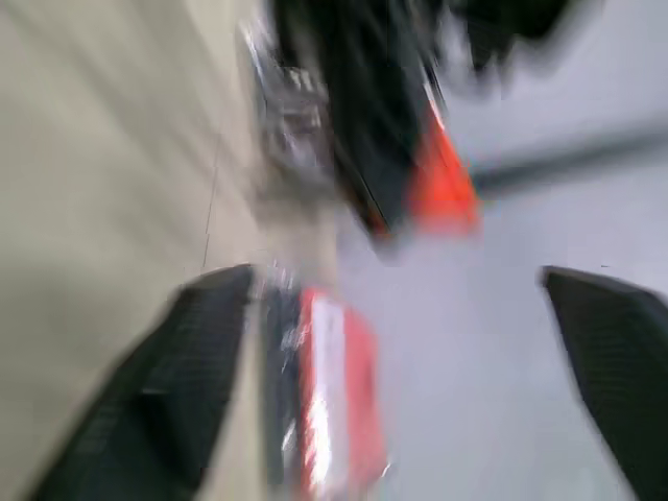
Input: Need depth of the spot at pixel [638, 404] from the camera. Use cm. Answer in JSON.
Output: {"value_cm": 6.8}
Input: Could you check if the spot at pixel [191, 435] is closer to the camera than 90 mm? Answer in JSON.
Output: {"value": true}
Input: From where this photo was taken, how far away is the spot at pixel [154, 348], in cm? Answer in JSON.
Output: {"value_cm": 6.5}
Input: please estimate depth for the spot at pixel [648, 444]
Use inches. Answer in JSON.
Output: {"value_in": 2.7}
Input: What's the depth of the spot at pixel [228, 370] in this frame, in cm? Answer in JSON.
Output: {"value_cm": 8.4}
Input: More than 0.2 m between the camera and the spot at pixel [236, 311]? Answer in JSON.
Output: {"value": false}
